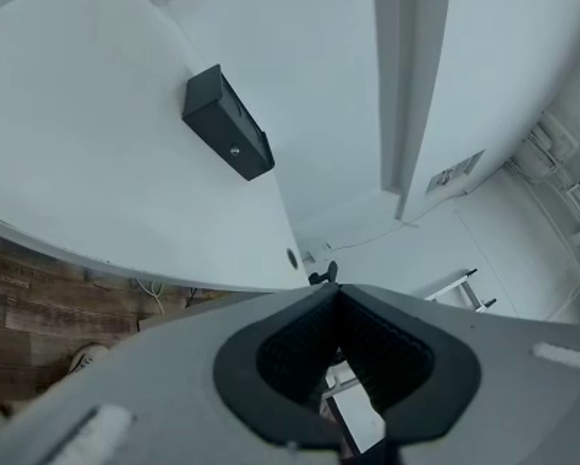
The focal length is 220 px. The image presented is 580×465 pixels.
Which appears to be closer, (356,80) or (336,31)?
(336,31)

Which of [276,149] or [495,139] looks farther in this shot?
[495,139]

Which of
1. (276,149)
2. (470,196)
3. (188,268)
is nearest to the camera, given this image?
(188,268)

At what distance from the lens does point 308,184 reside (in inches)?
48.77

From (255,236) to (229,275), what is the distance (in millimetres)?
151

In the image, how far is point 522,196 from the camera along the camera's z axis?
166.1 cm

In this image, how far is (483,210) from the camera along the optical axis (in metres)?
1.83

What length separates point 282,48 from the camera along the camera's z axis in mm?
495

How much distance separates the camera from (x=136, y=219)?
0.686 feet

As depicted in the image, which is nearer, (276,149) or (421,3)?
(421,3)

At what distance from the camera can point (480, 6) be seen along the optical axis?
26.2 cm

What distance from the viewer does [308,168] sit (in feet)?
3.60

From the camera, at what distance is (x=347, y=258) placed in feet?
7.17

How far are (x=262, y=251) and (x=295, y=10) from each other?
615 mm

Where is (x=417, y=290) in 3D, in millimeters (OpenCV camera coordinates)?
(1197, 613, 1928)

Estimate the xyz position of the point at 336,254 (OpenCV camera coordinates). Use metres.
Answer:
(0.462, 0.229, 2.221)

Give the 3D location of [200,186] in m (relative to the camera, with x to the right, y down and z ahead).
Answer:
(-0.143, -0.069, 0.340)

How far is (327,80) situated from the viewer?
62.7 centimetres

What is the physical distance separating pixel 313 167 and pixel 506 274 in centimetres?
228.0

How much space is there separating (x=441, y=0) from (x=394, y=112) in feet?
1.88

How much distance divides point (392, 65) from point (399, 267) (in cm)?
187.3

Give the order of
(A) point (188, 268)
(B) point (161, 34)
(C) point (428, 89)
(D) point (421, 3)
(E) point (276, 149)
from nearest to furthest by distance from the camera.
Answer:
(A) point (188, 268) → (B) point (161, 34) → (D) point (421, 3) → (C) point (428, 89) → (E) point (276, 149)

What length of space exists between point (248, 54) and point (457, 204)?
2.45 metres
